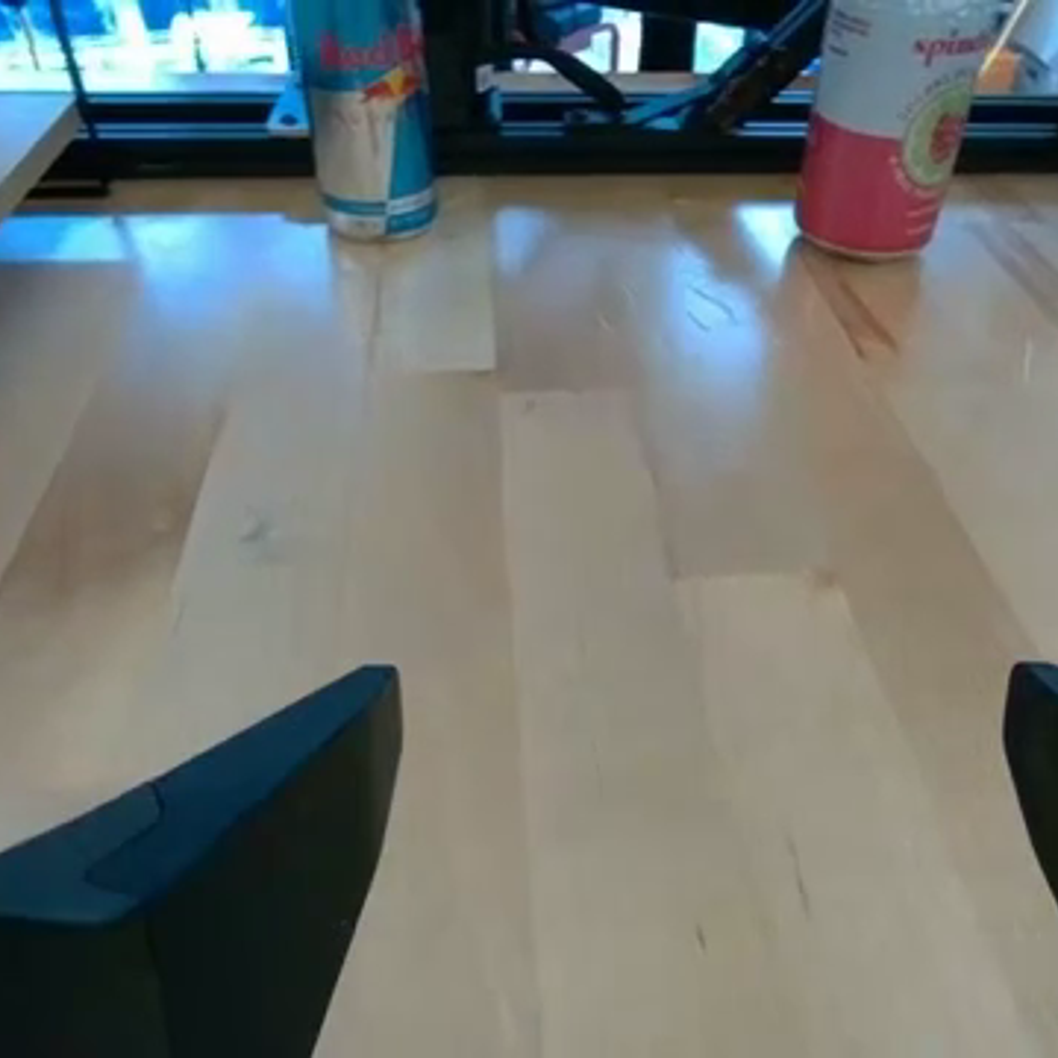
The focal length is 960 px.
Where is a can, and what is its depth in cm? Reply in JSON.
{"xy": [360, 63], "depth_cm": 38.0}
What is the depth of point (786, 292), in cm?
40.7
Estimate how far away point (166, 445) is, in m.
0.308
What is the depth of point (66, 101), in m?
0.417
